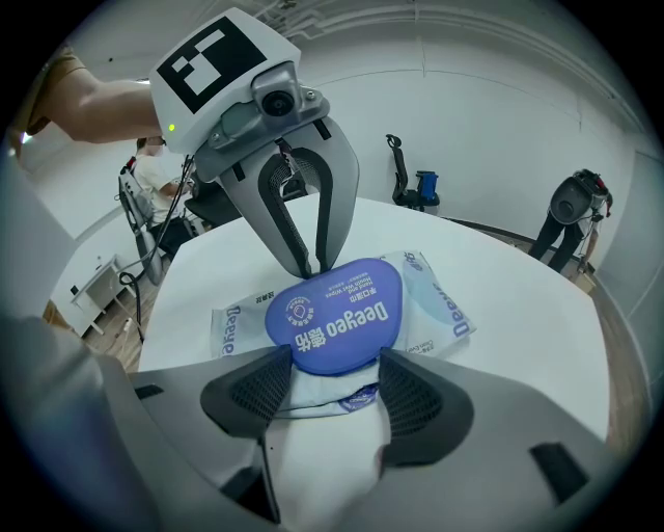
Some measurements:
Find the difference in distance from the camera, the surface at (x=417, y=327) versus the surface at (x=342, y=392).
22 mm.

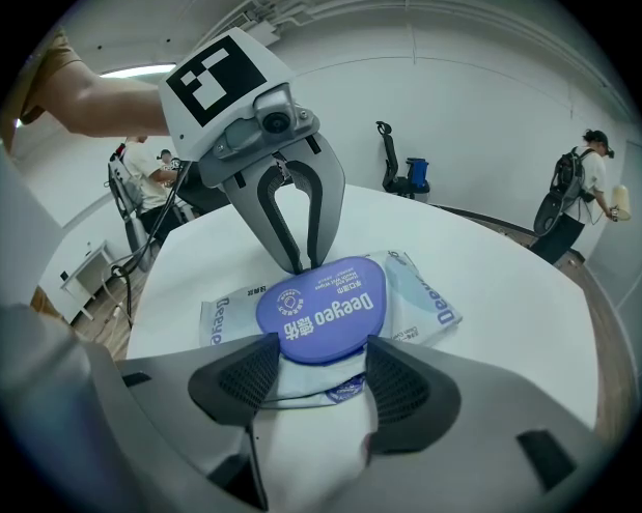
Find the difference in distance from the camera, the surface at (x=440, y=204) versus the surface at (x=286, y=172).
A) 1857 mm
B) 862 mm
A

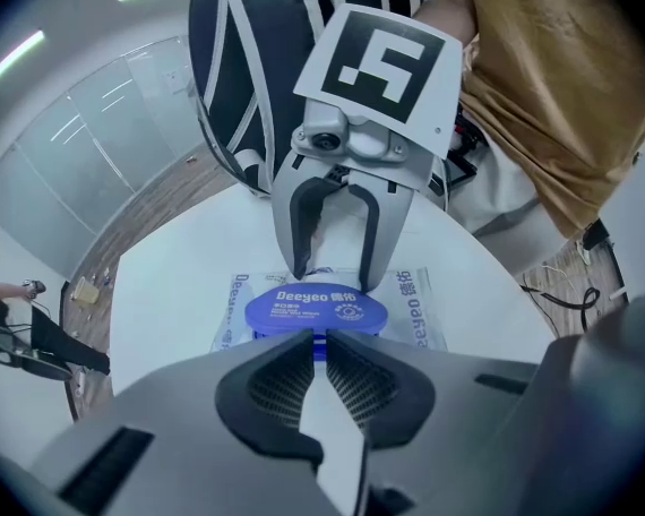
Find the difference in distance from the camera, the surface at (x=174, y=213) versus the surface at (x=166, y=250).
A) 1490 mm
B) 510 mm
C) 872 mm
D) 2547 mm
A

